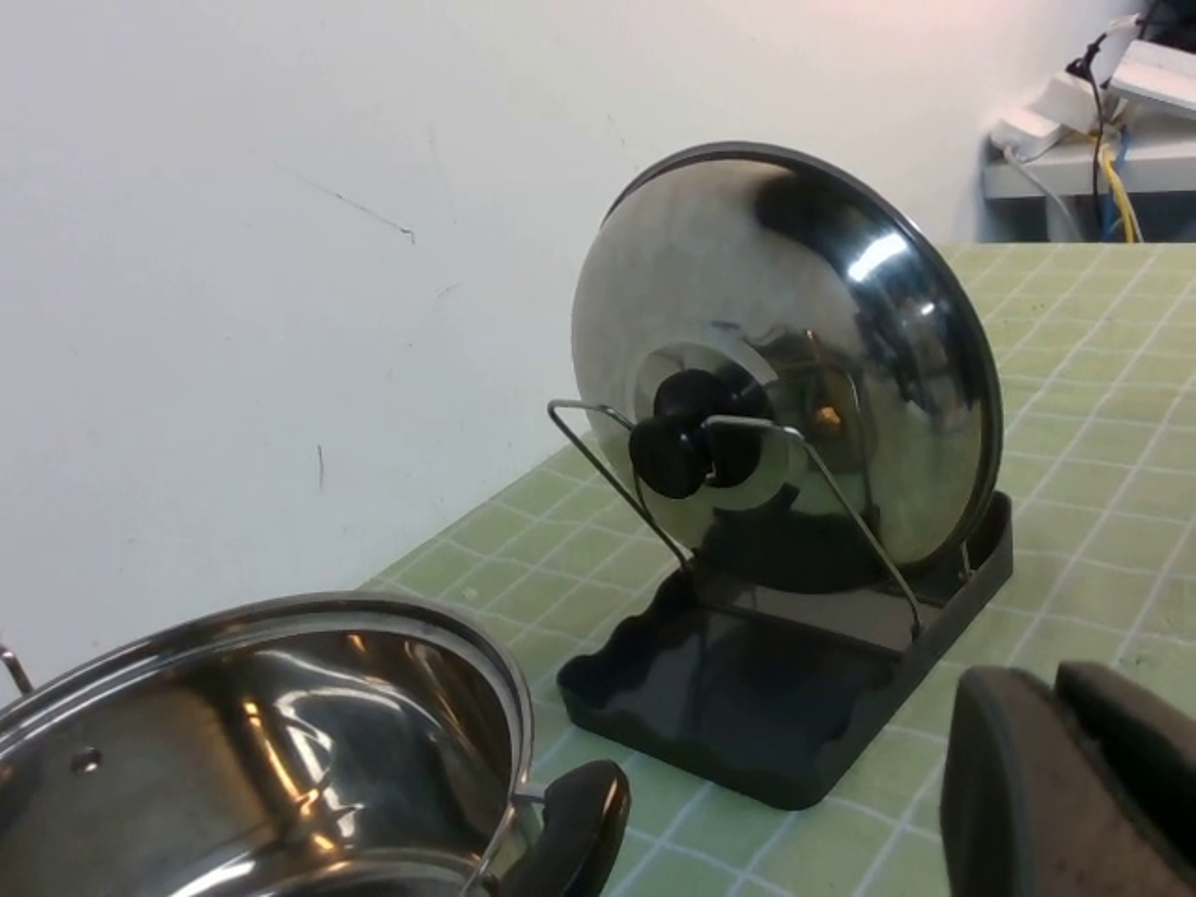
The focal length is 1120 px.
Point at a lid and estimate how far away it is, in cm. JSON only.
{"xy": [754, 284], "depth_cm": 46.9}
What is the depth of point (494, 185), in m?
0.739
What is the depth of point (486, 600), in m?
0.680
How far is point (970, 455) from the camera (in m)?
0.457
